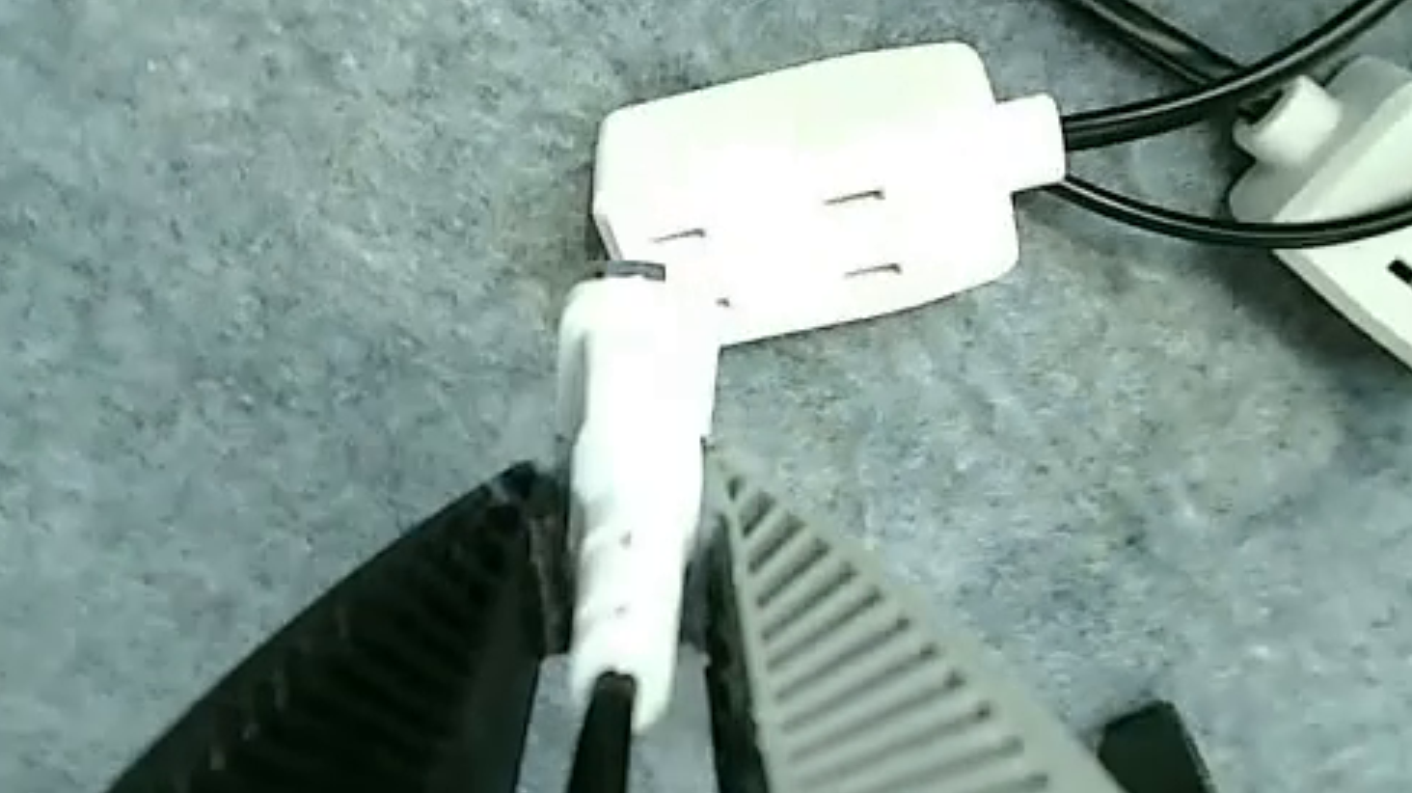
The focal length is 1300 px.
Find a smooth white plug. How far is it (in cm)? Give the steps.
Pixel: (817, 192)
Opposite edges: (607, 244), (1061, 139)
Size in pixels = sqrt((1061 - 607)^2 + (244 - 139)^2) = 466 px
True size ≈ 6.2 cm
Depth = focal length * true size / size in pixels = 1300 * 6.2 / 466 = 17.3 cm
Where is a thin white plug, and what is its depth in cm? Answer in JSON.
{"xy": [632, 623], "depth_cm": 11.3}
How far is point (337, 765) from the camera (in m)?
0.088
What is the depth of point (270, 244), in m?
0.183
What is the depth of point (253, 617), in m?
0.208
